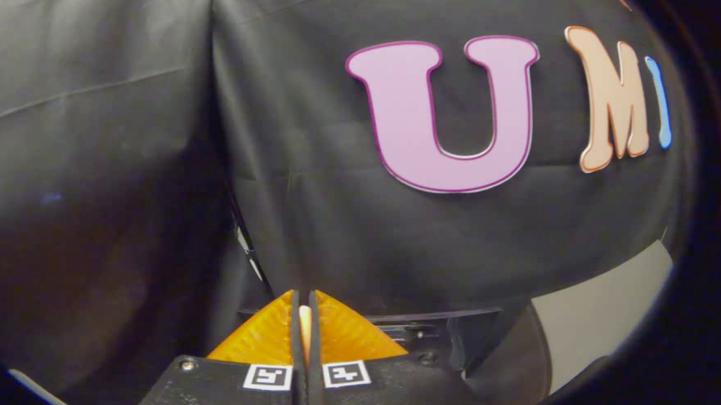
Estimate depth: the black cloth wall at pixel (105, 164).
Around 19.2 cm.
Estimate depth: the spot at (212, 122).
Around 34.2 cm.
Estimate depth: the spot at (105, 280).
Around 19.6 cm.
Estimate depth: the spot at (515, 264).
Around 49.7 cm.
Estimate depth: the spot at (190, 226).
Around 33.4 cm.
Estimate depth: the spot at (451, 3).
Around 28.4 cm.
